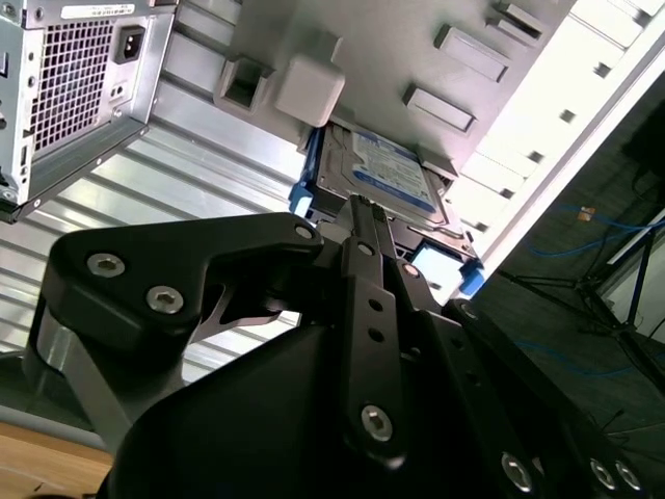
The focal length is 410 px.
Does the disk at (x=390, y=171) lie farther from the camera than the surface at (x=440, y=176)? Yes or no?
No
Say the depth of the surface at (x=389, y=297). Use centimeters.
Somewhere near 10.1 cm.
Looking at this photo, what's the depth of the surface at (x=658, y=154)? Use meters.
It's about 1.183 m away.
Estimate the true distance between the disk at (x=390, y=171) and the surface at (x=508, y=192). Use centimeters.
Somewhere around 16.0 cm.
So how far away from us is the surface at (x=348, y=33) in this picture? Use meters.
Somewhere near 0.309 m.
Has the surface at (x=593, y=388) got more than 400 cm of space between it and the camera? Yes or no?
No
